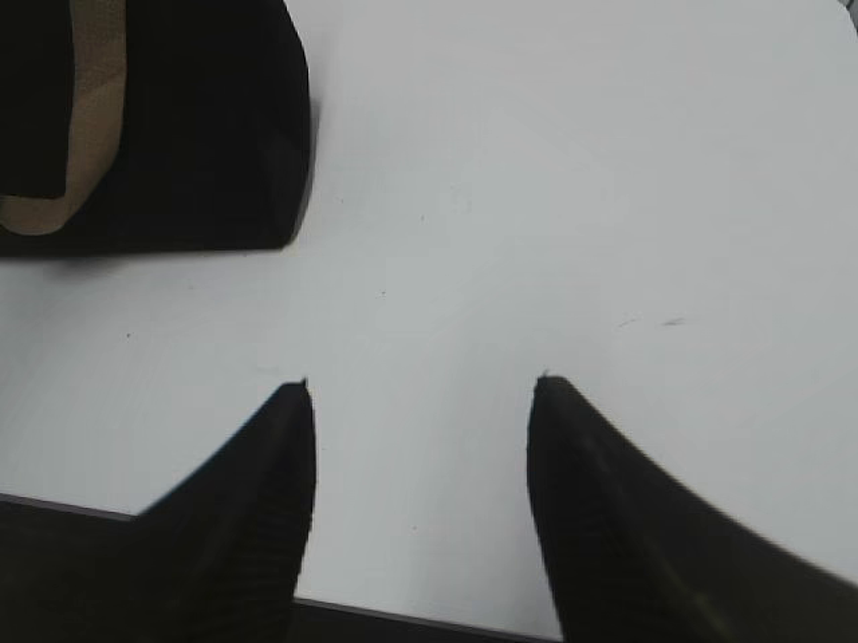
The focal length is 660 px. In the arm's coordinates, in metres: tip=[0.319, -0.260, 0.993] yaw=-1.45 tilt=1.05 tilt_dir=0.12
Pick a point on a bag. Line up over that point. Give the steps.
Bag: at (201, 134)
Going straight down, the gripper lands at: (425, 632)
Error right in the picture ≈ -0.118 m
Error up in the picture ≈ 0.235 m
Picture right, in the arm's axes = (cos(yaw), sin(yaw)) = (cos(-1.45), sin(-1.45)) = (0.121, -0.993)
Picture up, in the arm's axes = (-sin(yaw), cos(yaw)) = (0.993, 0.121)
Move = error right * picture right + error up * picture up = -0.118 * (0.121, -0.993) + 0.235 * (0.993, 0.121) = (0.219, 0.146) m
New position = tip + move = (0.319, -0.260) + (0.219, 0.146) = (0.538, -0.114) m
Distance to move = sqrt(0.219^2 + 0.146^2) = 0.263 m
Lined up before moving (within 0.02 m)? 0.263 >= 0.02, so no
